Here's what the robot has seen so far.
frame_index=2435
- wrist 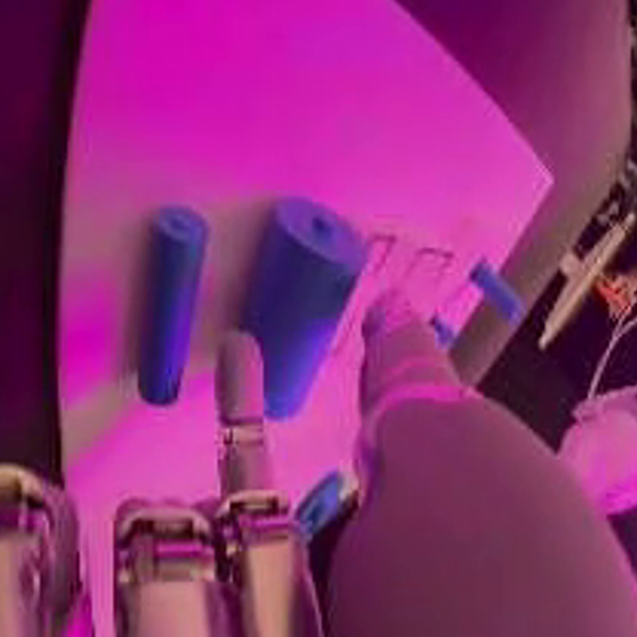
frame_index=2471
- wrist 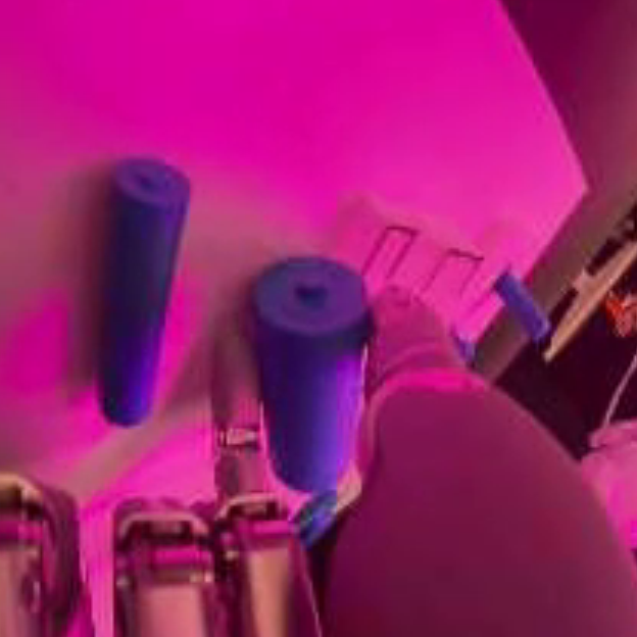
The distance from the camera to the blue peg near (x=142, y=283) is 79 mm.
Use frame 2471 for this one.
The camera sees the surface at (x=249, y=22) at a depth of 78 mm.
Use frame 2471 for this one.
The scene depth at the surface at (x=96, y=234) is 81 mm.
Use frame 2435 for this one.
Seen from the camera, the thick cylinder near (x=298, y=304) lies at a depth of 131 mm.
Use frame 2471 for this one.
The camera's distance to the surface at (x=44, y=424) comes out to 94 mm.
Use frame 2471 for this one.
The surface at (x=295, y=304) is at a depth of 116 mm.
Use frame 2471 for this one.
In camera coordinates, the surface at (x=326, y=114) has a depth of 105 mm.
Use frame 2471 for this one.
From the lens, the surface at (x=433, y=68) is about 118 mm away.
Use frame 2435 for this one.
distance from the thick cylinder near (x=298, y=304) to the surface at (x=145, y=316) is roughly 47 mm
